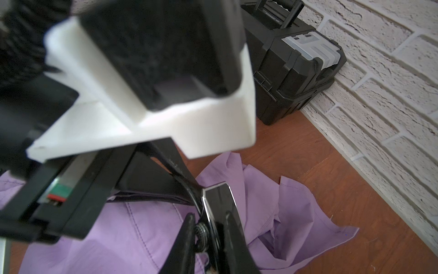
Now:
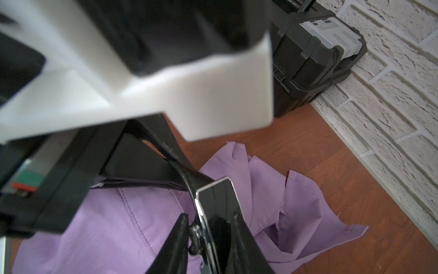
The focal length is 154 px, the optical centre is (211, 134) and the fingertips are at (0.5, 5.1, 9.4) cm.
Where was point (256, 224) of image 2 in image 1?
[251, 231]
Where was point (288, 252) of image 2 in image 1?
[282, 259]
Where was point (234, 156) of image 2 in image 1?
[228, 165]
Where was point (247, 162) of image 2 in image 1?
[241, 170]
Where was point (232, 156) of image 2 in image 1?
[226, 165]
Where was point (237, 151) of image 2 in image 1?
[232, 160]
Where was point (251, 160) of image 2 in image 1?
[245, 169]
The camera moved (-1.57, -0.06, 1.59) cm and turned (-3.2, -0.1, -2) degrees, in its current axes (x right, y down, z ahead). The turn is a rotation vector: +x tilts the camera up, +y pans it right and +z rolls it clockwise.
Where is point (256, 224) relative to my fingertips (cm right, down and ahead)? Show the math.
In image 1: (251, 231)
Lens distortion: small
Corrected for the turn = (251, 231) rotated by (3.2, 0.1, 2) degrees = (247, 221)
Disparity in x = 247 - 256 = -9 px, too small to triangulate
Depth by eye ≈ 28.3 cm
Right of the camera ≈ 8.4 cm
Down from the camera ≈ 15.4 cm
From the fingertips = (right, down, depth) - fingertips = (8.4, 15.4, 28.3) - (0.5, 5.1, 9.4) = (7.9, 10.3, 18.9) cm
Between the fingers? no
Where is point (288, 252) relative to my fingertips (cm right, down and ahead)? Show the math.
In image 1: (282, 259)
Lens distortion: small, but non-square pixels can throw off triangulation
Depth by eye ≈ 26.8 cm
Right of the camera ≈ 13.4 cm
Down from the camera ≈ 19.3 cm
From the fingertips = (right, down, depth) - fingertips = (13.4, 19.3, 26.8) - (0.5, 5.1, 9.4) = (12.9, 14.2, 17.4) cm
Between the fingers? no
